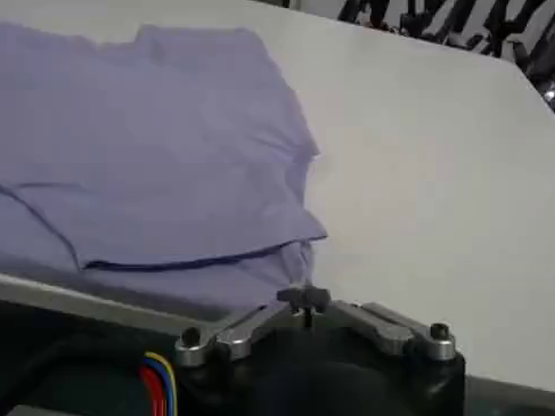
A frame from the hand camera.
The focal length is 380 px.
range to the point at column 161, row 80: 414 mm
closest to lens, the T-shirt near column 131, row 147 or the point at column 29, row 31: The T-shirt near column 131, row 147
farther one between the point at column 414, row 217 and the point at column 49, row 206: The point at column 414, row 217
